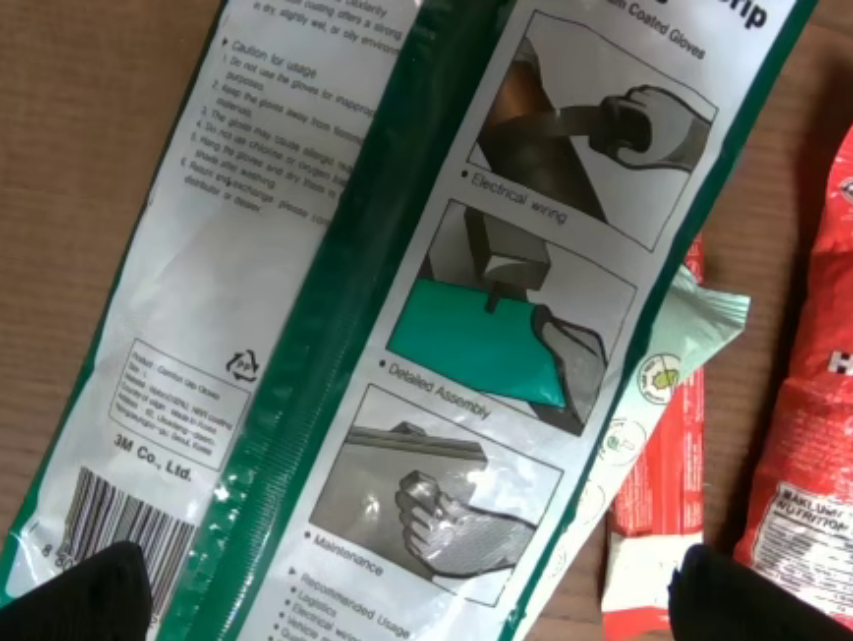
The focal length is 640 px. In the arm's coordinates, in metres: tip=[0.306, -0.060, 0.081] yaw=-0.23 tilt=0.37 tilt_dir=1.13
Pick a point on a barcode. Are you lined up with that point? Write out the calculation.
Barcode: at (111, 518)
Where the gripper would land: (382, 477)
Error right in the picture ≈ -0.067 m
Error up in the picture ≈ -0.015 m
Picture right, in the arm's axes = (cos(yaw), sin(yaw)) = (cos(-0.23), sin(-0.23)) = (0.974, -0.228)
Picture up, in the arm's axes = (-sin(yaw), cos(yaw)) = (0.228, 0.974)
Move = error right · picture right + error up · picture up = -0.067 · (0.974, -0.228) + (-0.015) · (0.228, 0.974) = (-0.069, 0.001) m
Target = tip + move = (0.306, -0.060) + (-0.069, 0.001) = (0.237, -0.059) m
Length of the move = √((-0.069)² + 0.001²) = 0.069 m
Lined up (within 0.02 m)? 0.069 ≥ 0.02, so no
